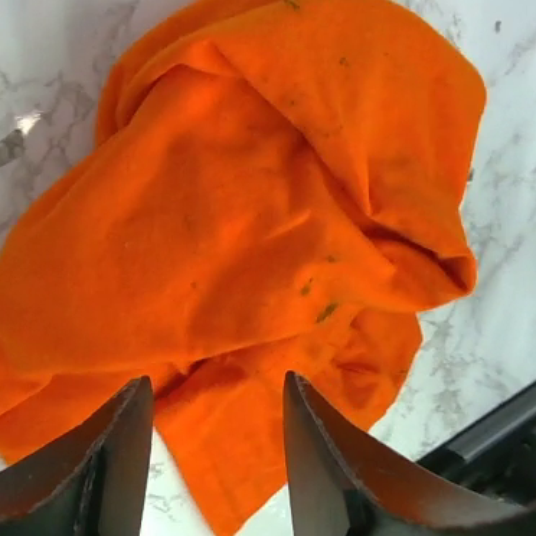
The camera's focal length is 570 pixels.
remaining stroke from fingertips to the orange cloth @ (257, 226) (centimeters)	6.5
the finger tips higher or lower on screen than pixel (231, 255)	lower
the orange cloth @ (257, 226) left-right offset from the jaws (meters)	0.014 to the right
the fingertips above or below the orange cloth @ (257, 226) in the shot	below
